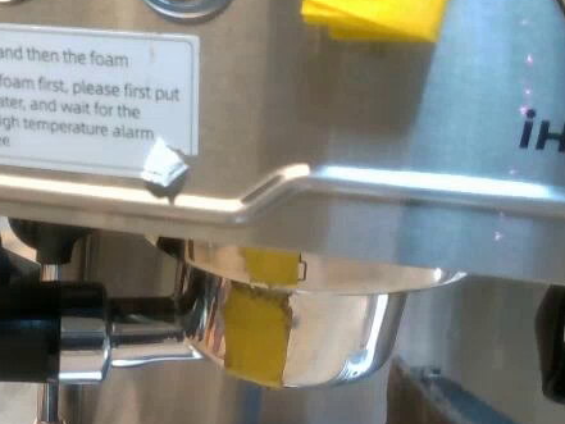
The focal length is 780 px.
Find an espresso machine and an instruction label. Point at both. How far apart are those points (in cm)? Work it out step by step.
Espresso machine: pixel (294, 290), depth ≈ 17.7 cm
Instruction label: pixel (71, 100), depth ≈ 14.3 cm
Difference in the image plane ≈ 5.8 cm
Depth difference = 17.7 − 14.3 = 3.4 cm
Total distance = √(difference in the image plane² + depth difference²) = √(5.8² + 3.4²) = 6.7 cm
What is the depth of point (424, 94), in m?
0.128
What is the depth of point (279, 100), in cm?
13.4
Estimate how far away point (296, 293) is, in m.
0.179
